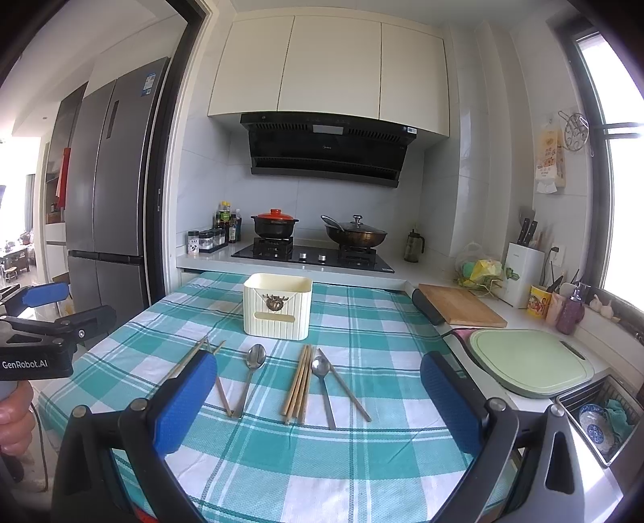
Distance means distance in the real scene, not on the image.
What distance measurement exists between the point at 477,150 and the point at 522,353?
37.22 inches

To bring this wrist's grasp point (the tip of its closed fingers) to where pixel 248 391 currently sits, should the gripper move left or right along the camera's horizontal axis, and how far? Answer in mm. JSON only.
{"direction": "left", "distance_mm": 119}

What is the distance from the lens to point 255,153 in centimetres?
124.2

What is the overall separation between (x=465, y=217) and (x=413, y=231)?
408mm

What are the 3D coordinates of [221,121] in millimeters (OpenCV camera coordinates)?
(-527, -859, 1084)

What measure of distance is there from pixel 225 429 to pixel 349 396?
0.722 ft

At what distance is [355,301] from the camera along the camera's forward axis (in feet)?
2.816

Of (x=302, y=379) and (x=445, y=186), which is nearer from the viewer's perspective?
(x=302, y=379)

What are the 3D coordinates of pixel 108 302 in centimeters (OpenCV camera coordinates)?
(-116.8, 13.4, 101.7)

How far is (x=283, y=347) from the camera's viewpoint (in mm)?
542

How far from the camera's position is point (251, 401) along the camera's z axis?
1.192ft

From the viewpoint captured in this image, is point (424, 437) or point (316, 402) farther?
point (316, 402)

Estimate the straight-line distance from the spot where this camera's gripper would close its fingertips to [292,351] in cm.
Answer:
42.4

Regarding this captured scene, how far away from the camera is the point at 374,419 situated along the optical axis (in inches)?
13.69

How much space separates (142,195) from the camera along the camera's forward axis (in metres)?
0.855

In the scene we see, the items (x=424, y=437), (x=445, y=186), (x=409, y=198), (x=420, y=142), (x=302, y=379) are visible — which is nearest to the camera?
(x=424, y=437)

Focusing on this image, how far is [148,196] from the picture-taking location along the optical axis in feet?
2.754

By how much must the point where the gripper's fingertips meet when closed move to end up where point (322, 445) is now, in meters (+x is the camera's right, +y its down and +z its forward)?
(0.006, 0.201, 0.165)

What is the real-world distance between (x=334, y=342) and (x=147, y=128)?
117.9cm

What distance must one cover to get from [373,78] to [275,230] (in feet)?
3.067

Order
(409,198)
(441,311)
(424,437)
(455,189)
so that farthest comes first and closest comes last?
(409,198), (455,189), (441,311), (424,437)

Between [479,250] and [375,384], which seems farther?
[479,250]

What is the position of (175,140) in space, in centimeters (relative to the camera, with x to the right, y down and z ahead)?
(-58.8, -57.1, 78.4)

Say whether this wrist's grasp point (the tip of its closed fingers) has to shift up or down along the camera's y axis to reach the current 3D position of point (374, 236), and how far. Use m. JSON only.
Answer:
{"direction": "up", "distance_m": 0.232}

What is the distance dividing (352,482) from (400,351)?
375 mm

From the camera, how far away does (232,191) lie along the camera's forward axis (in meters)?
1.441

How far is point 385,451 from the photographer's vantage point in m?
0.283
